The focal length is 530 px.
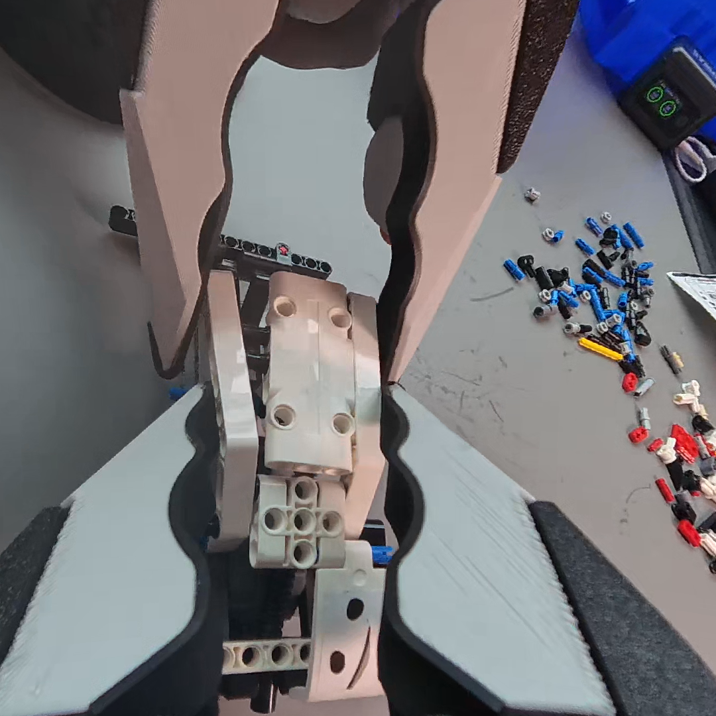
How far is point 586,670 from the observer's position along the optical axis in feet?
0.211

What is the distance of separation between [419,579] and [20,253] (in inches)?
8.14

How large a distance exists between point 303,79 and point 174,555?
339 millimetres

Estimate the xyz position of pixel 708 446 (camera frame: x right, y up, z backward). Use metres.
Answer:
(0.245, -0.069, -0.403)

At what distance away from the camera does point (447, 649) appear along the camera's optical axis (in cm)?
6.5

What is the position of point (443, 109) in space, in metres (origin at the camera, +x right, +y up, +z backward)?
(0.018, 0.056, -0.139)

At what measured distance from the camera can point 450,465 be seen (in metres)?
0.103

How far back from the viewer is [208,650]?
66 millimetres

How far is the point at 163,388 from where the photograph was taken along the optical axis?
21.2 cm

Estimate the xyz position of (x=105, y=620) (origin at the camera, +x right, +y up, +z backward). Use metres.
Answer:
(-0.034, -0.036, -0.064)

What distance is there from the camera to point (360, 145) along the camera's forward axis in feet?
1.161

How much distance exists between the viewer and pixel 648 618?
0.072m

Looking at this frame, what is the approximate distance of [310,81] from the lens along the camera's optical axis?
356mm

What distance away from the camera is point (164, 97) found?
118mm
